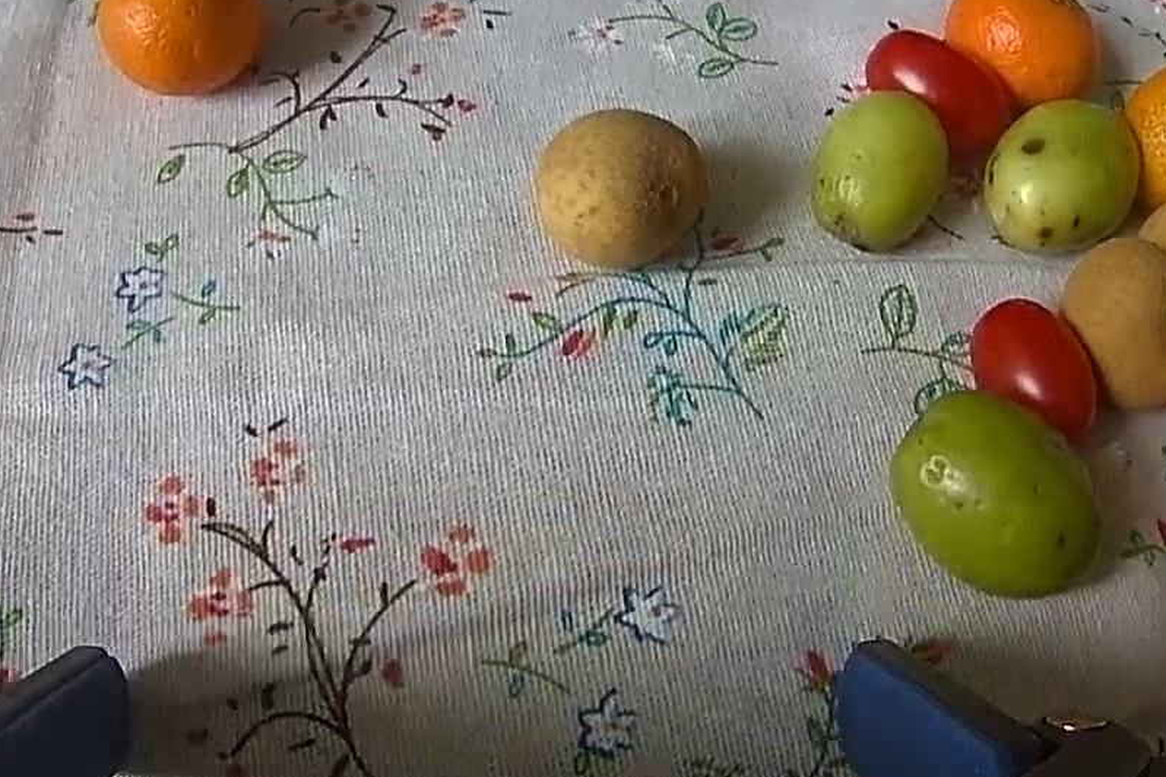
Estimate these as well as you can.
- If the gripper is at the image centre, which way, right or left, must it move in the image to reach the kiwi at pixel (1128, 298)?
- Right
- When the kiwi is spotted before the matte brown round fruit at pixel (617, 178) during a straight side-to-side glance across the photo, toward which side, left or right, is the glance moving?
- Left
- If fog creeps into the image from the bottom edge, which of the matte brown round fruit at pixel (617, 178) or the kiwi is swallowed first?
- The kiwi
- Which side of the orange at pixel (178, 15) needs a block so the matte brown round fruit at pixel (617, 178) can't slide sideways into it, left or right, from the camera's view?
- Right
